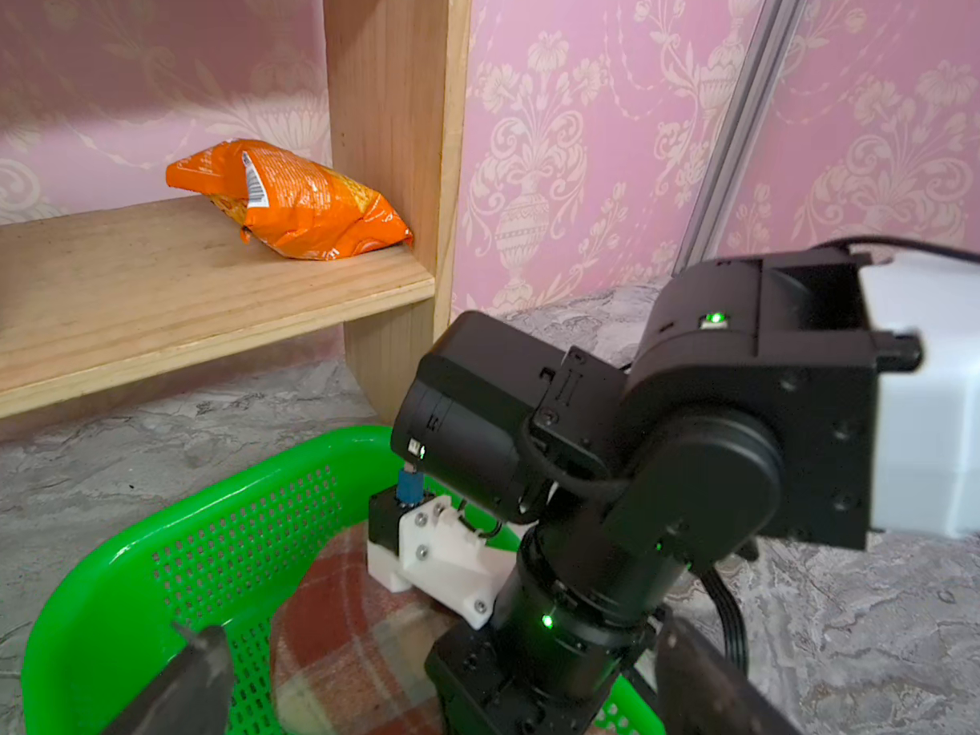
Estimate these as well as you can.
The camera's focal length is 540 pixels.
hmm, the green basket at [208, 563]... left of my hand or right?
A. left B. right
A
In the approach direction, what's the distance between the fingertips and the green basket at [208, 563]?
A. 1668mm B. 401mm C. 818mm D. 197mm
D
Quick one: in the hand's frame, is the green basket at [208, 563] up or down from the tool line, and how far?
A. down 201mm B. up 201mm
A
